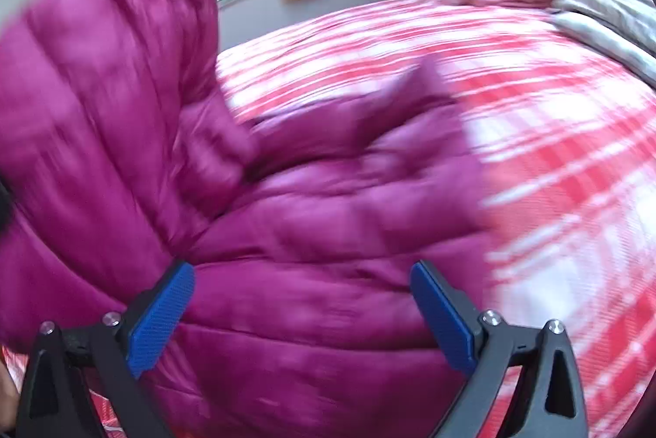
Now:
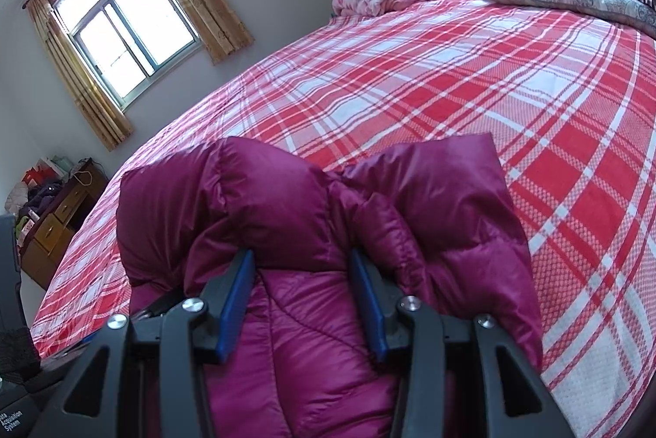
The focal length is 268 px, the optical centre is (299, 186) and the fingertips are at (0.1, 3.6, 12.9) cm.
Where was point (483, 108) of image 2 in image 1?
[520, 105]
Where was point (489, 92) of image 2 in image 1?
[528, 96]
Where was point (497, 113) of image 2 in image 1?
[529, 110]
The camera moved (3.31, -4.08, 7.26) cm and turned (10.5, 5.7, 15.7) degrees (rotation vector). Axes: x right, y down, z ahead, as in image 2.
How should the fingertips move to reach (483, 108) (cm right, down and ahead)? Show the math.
Match in image 1: (520, 105)
Lens distortion: too large to triangulate
Depth ≈ 19.7 cm
Right of the camera ≈ 17.1 cm
Down from the camera ≈ -7.2 cm
From the fingertips = (right, down, depth) − fingertips = (17.1, -7.2, 19.7) − (0.1, 3.6, 12.9) = (17.0, -10.8, 6.8) cm
Between the fingers? no
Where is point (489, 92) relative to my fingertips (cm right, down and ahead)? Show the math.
Match in image 1: (528, 96)
Lens distortion: too large to triangulate
Depth ≈ 20.6 cm
Right of the camera ≈ 19.1 cm
Down from the camera ≈ -9.4 cm
From the fingertips = (right, down, depth) − fingertips = (19.1, -9.4, 20.6) − (0.1, 3.6, 12.9) = (19.0, -13.0, 7.7) cm
Between the fingers? no
